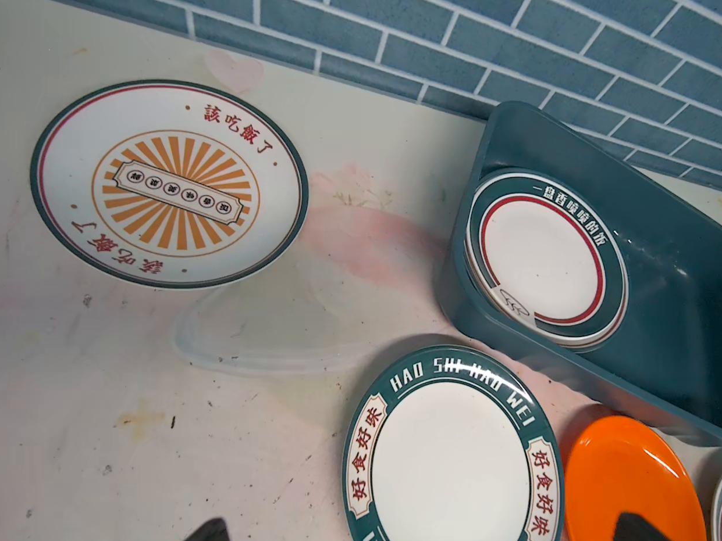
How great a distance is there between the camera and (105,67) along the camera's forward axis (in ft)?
1.262

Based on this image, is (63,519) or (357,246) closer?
(63,519)

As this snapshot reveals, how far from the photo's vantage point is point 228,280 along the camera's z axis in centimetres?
30.2

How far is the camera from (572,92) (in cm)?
47.5

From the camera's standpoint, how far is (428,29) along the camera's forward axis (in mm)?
427

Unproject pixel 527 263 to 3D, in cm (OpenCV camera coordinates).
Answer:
(16.9, -0.5, 37.5)

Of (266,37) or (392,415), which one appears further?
(266,37)

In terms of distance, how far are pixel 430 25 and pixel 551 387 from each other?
1.201ft

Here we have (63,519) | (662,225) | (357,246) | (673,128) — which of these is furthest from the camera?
(673,128)

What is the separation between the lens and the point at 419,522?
26.8 cm

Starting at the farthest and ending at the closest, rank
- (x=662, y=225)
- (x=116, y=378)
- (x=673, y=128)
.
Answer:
(x=673, y=128), (x=662, y=225), (x=116, y=378)

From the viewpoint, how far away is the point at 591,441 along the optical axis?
1.022 feet

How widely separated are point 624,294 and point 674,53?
0.282 metres

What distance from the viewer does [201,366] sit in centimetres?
28.9

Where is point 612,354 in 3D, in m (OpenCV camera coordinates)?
(0.263, 0.082, 0.368)

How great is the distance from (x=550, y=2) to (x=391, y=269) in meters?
0.303

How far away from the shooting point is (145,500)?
0.247 meters

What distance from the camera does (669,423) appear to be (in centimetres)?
29.6

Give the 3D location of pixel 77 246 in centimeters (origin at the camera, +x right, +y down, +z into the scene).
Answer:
(-18.4, -1.3, 29.5)

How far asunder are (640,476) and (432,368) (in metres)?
0.219

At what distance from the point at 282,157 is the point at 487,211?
0.199 m

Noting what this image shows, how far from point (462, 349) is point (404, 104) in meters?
0.277

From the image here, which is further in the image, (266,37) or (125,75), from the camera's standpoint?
(266,37)
